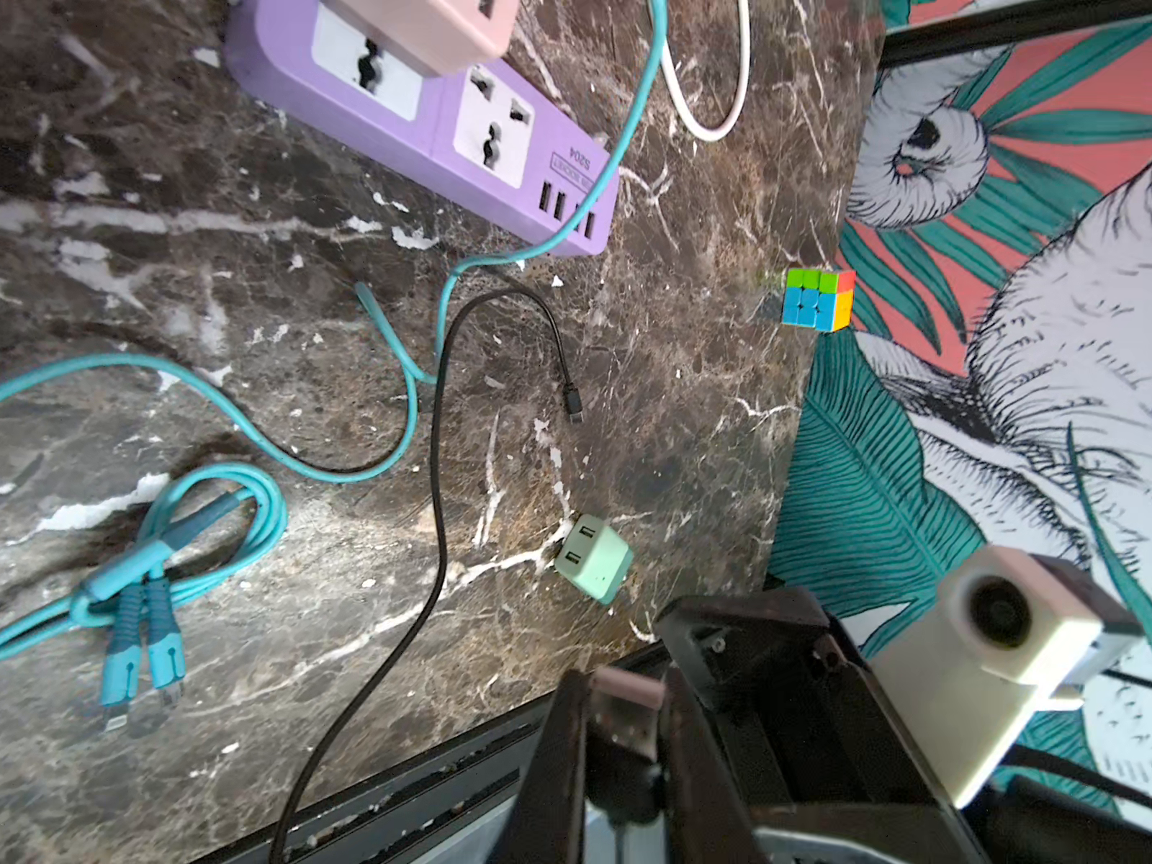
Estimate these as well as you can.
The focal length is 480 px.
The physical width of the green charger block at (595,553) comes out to 4.7cm.
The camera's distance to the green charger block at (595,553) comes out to 31.1cm.
